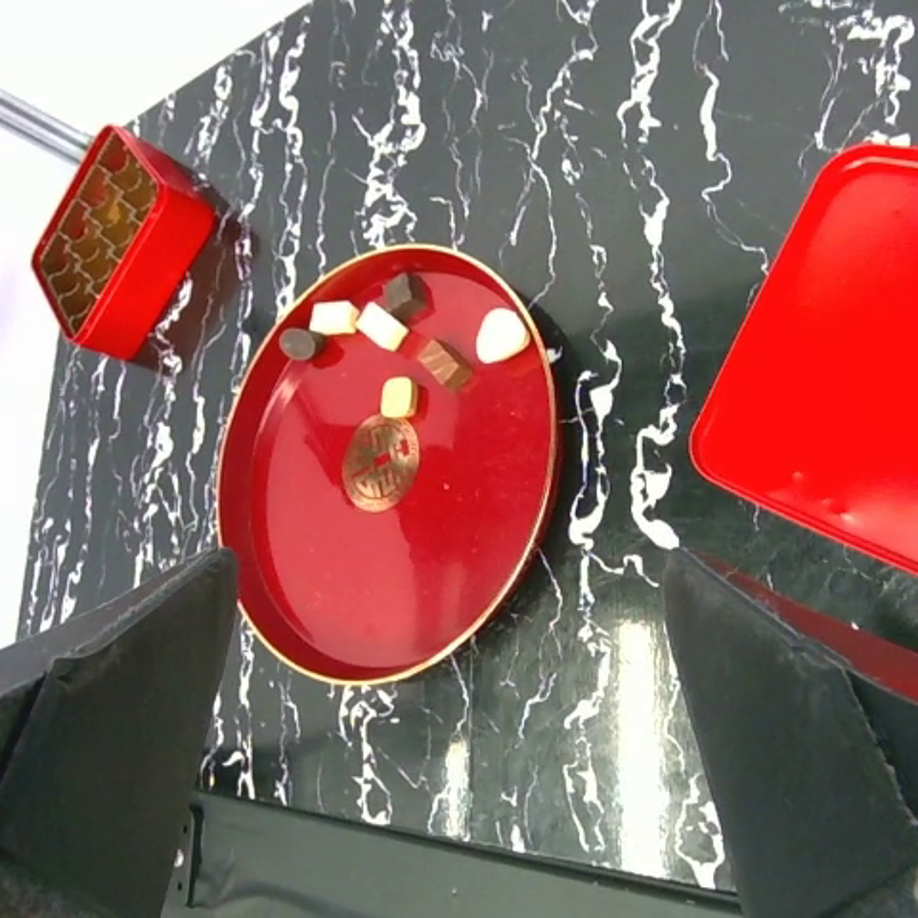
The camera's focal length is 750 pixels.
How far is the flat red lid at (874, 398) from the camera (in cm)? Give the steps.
Real size ≈ 20.5 cm
Edges: (874, 144), (874, 557)
Size in the image = 557 − 144 = 413 px
Depth = focal length × real size / size in the image = 750 × 20.5 / 413 = 37.2 cm
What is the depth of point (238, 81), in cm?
74.7
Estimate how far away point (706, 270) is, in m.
0.419
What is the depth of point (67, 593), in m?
0.747
